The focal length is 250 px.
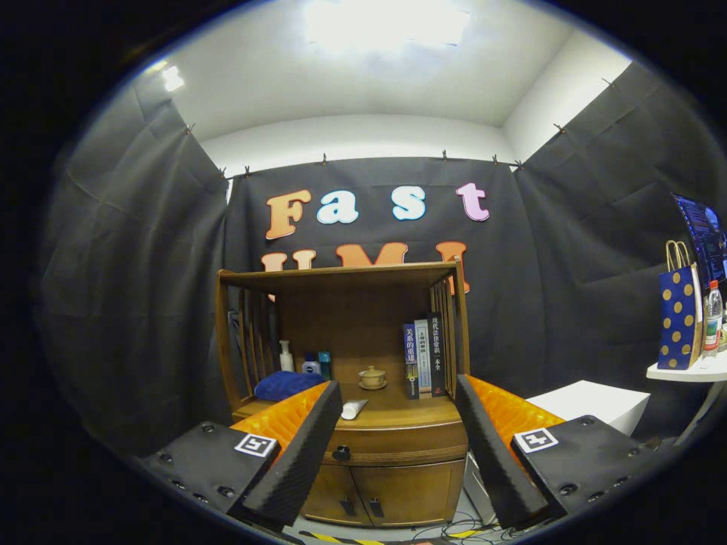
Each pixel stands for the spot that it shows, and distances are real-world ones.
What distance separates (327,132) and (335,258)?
150.6cm

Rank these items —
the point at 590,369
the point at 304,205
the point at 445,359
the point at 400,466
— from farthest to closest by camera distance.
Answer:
the point at 304,205, the point at 590,369, the point at 445,359, the point at 400,466

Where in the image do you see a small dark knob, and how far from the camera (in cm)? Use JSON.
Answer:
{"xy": [340, 452], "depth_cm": 42.8}

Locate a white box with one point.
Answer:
(593, 405)

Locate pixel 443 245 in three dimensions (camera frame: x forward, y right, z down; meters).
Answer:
(1.427, 0.475, -0.189)

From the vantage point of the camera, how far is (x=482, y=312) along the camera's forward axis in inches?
51.01

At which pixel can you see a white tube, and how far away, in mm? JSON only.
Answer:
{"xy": [353, 410], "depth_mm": 566}

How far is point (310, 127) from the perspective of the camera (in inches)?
79.33

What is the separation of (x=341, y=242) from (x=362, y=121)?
156.2 cm

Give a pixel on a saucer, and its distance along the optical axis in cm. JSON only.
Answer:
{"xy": [372, 386], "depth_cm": 76.6}

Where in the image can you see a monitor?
[703,235]

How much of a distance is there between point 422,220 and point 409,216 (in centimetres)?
8.8

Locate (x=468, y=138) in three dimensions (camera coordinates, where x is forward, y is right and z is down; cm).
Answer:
(186.8, 92.9, -148.5)

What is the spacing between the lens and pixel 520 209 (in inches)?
56.93

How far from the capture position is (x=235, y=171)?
1872 mm

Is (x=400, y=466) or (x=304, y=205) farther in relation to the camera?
(x=304, y=205)

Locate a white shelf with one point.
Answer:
(696, 372)

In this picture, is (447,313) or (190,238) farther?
(190,238)

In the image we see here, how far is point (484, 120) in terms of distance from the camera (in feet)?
6.383

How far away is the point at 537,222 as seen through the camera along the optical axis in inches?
53.53

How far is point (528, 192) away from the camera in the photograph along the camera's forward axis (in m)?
1.446

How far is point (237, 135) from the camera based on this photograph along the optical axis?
6.854 feet

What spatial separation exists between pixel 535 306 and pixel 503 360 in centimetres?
43.6
